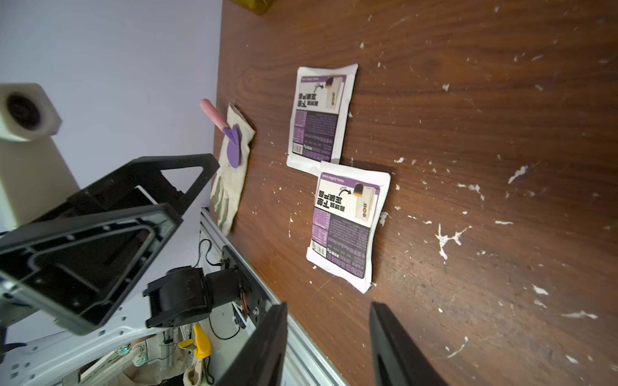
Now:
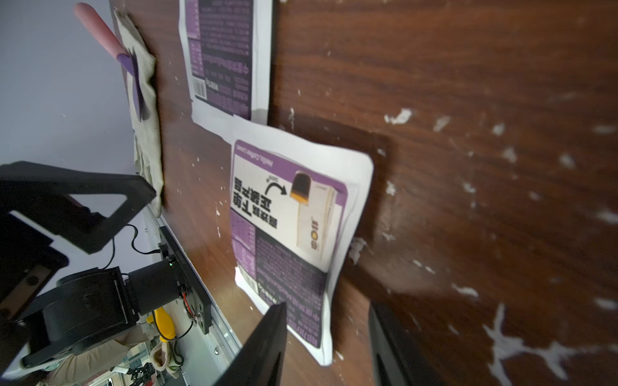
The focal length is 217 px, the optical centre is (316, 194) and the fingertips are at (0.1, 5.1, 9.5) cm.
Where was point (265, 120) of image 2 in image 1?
[338, 163]
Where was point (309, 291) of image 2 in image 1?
[360, 240]
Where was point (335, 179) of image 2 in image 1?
[374, 184]
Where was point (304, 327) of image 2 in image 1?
[355, 266]
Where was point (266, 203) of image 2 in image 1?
[338, 200]
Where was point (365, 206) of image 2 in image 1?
[387, 195]
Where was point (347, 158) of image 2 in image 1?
[380, 175]
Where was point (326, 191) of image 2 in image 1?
[370, 189]
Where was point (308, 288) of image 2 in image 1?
[360, 239]
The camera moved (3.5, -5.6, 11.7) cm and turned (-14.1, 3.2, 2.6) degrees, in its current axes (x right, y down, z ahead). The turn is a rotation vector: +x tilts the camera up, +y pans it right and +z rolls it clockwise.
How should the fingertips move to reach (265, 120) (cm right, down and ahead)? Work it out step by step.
In image 1: (338, 163)
Lens distortion: small
With the camera's turn undone = (338, 163) rotated by (14.1, -3.2, -2.6) degrees = (324, 105)
Disparity in x = 324 - 265 = 59 px
Pixels from centre = 324 - 316 = 8 px
Depth = (focal length × move right - pixels from centre × move ahead) / disparity = (217 × 3.5 - 8 × 11.7) / 59 = (759.5 - 93.6) / 59 = 665.9 / 59 = 11.3 cm
Right of the camera ≈ -2.7 cm
Down from the camera ≈ -3.6 cm
From the fingertips = (right, down, depth) - fingertips = (-2.7, -3.6, 11.3) - (0.1, 5.1, 9.5) = (-2.8, -8.7, 1.8) cm
Would the fingertips close on that exact spot? no
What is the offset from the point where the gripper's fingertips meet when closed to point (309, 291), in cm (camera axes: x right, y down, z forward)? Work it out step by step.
In image 1: (360, 240)
Lens distortion: small
With the camera's turn undone = (360, 240) rotated by (14.1, -3.2, -2.6) degrees = (347, 184)
Disparity in y = 184 - 291 = -107 px
Pixels from centre = 184 - 194 = -10 px
Depth = (focal length × move down - pixels from centre × move ahead) / disparity = (217 × (-5.6) - (-10) × 11.7) / (-107) = (-1215.2 - (-117)) / (-107) = -1098.2 / (-107) = 10.3 cm
Right of the camera ≈ -0.3 cm
Down from the camera ≈ 4.3 cm
From the fingertips = (right, down, depth) - fingertips = (-0.3, 4.3, 10.3) - (0.1, 5.1, 9.5) = (-0.4, -0.8, 0.8) cm
Would the fingertips close on that exact spot? maybe
